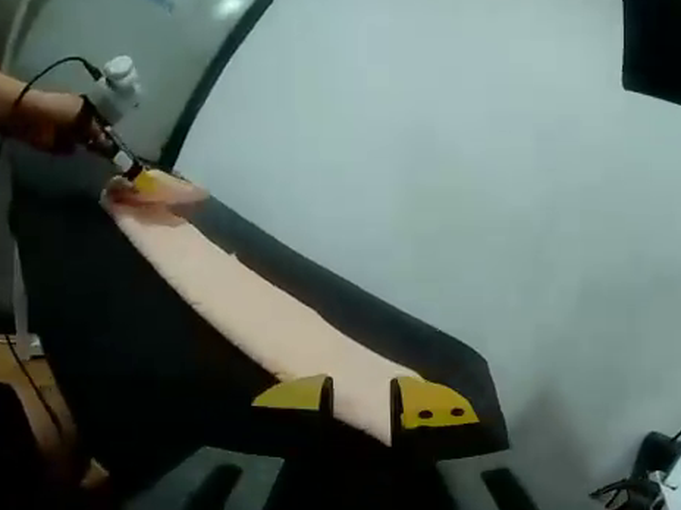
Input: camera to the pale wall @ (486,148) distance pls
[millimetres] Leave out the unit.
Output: 676
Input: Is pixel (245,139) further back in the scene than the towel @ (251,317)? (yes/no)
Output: yes
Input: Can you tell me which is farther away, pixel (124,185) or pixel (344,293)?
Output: pixel (344,293)
